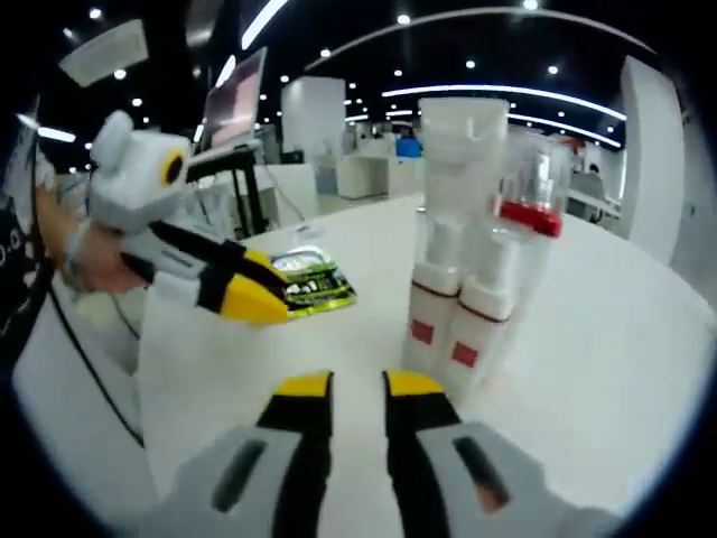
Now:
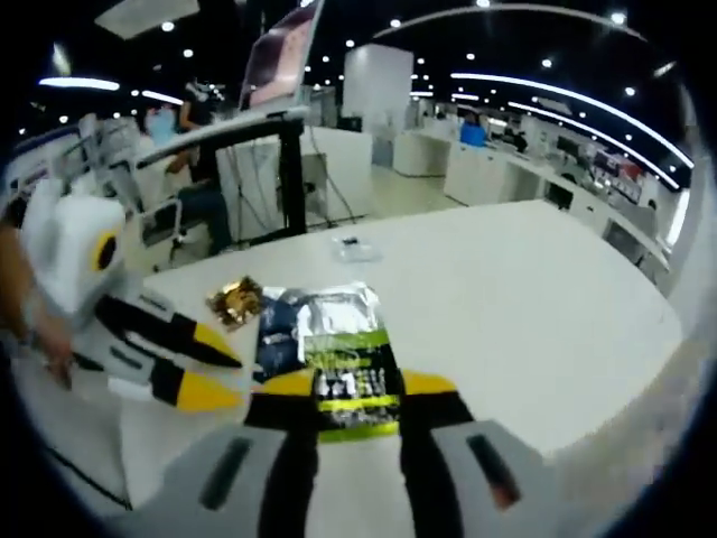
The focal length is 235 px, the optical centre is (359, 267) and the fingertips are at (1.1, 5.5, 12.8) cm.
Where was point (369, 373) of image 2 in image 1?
[325, 281]
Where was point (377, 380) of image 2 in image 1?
[330, 283]
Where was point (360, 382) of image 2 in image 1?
[319, 284]
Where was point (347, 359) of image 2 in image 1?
[311, 276]
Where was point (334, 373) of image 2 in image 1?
[303, 282]
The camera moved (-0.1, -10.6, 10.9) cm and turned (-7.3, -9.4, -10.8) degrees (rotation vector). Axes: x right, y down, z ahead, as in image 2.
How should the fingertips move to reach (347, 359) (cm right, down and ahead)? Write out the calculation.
In image 1: (311, 276)
Lens distortion: small
With the camera's turn undone = (311, 276) rotated by (7.3, 9.4, 10.8) degrees = (352, 241)
Disparity in y = 241 - 359 = -118 px
Pixels from centre = 241 - 267 = -26 px
Depth = (focal length · move down - pixels from centre · move ahead) / disparity = (235 · (-10.6) - (-26) · 10.9) / (-118) = (-2491 - (-283.4)) / (-118) = -2207.6 / (-118) = 18.7 cm
Right of the camera ≈ -0.9 cm
Down from the camera ≈ 7.7 cm
Offset = (right, down, depth) - fingertips = (-0.9, 7.7, 18.7) - (1.1, 5.5, 12.8) = (-2.0, 2.2, 5.9) cm
Between the fingers? no
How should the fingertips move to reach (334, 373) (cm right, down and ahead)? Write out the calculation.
In image 1: (303, 282)
Lens distortion: small
With the camera's turn undone = (303, 282) rotated by (7.3, 9.4, 10.8) degrees = (343, 245)
Disparity in y = 245 - 373 = -128 px
Pixels from centre = 245 - 267 = -22 px
Depth = (focal length · move down - pixels from centre · move ahead) / disparity = (235 · (-10.6) - (-22) · 10.9) / (-128) = (-2491 - (-239.8)) / (-128) = -2251.2 / (-128) = 17.6 cm
Right of the camera ≈ -2.0 cm
Down from the camera ≈ 8.6 cm
Offset = (right, down, depth) - fingertips = (-2.0, 8.6, 17.6) - (1.1, 5.5, 12.8) = (-3.1, 3.1, 4.8) cm
Between the fingers? no
